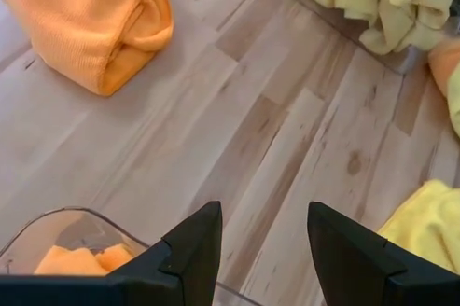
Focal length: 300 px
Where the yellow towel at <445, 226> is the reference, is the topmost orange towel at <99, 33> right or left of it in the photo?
left
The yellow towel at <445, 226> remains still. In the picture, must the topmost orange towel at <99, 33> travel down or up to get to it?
down
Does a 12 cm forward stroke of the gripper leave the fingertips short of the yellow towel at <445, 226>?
Yep.
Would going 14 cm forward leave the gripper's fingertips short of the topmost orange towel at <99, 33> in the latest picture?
Yep.
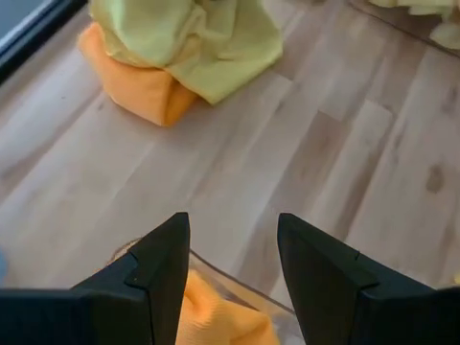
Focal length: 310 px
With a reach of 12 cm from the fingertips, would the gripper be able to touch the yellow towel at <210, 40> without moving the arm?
Nope.
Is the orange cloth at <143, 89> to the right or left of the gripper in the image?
left
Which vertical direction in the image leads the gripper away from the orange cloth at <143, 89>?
down
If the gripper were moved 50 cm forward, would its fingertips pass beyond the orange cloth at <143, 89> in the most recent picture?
Yep.
